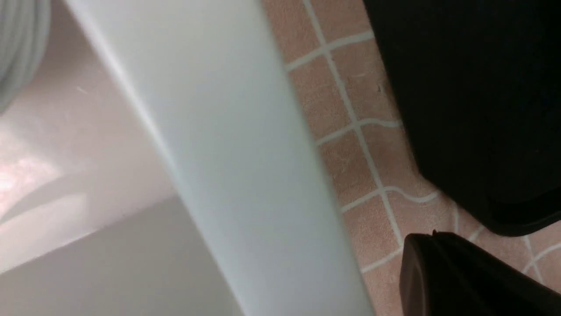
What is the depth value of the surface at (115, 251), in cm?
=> 19.4 centimetres
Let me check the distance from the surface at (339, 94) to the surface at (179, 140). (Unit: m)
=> 0.141 metres
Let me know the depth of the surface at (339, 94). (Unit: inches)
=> 7.4 inches
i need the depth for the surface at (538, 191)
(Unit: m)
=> 0.216 metres
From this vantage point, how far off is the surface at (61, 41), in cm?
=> 17.0 centimetres
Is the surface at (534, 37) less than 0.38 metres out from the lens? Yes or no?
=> Yes
